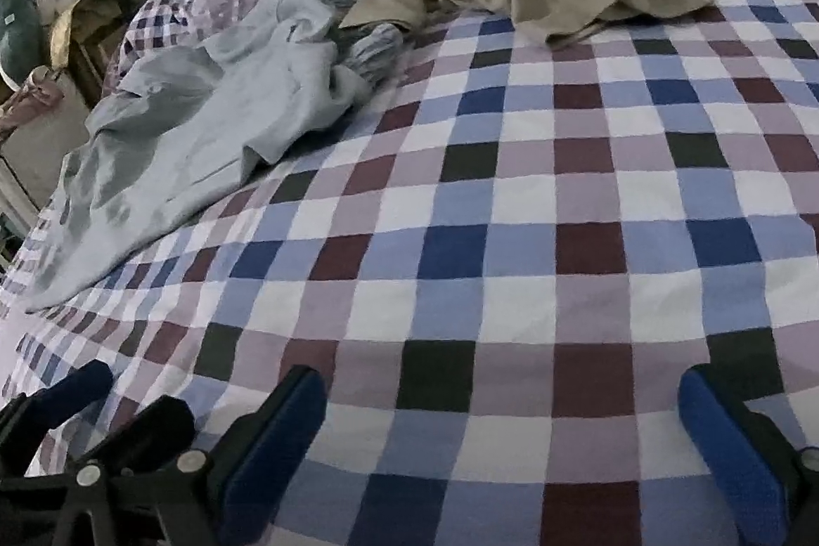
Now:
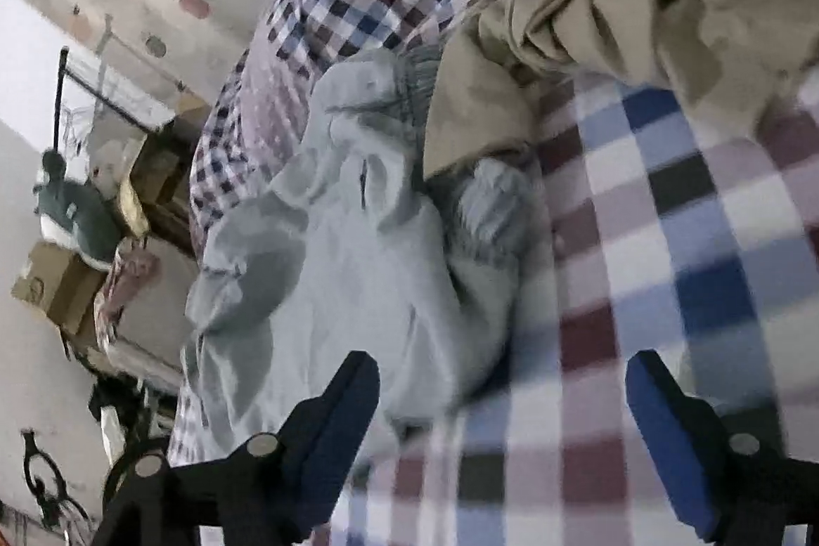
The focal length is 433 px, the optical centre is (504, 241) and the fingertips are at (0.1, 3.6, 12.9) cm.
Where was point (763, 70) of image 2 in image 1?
[572, 16]
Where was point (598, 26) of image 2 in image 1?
out of view
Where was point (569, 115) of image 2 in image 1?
[446, 25]
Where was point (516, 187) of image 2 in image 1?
[394, 39]
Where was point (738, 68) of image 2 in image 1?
[557, 12]
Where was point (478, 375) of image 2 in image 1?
[323, 122]
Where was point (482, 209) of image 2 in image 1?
[367, 43]
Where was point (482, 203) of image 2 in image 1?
[368, 41]
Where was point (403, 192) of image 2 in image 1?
[322, 30]
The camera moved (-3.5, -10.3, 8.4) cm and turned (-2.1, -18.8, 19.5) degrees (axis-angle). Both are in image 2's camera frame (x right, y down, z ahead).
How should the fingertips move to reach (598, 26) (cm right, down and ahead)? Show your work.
In image 1: out of view, so can't triangulate
Depth ≈ 17.5 cm
Right of the camera ≈ 4.2 cm
Down from the camera ≈ -9.8 cm
From the fingertips = (right, down, depth) − fingertips = (4.2, -9.8, 17.5) − (0.1, 3.6, 12.9) = (4.1, -13.4, 4.6) cm
Would closing now pinch that exact spot? no
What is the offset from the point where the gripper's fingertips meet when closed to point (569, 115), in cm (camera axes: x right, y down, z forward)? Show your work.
In image 1: (446, 25)
Lens distortion: too large to triangulate
Depth ≈ 21.6 cm
Right of the camera ≈ 3.3 cm
Down from the camera ≈ -6.6 cm
From the fingertips = (right, down, depth) − fingertips = (3.3, -6.6, 21.6) − (0.1, 3.6, 12.9) = (3.2, -10.2, 8.7) cm
Would closing now pinch that exact spot? no
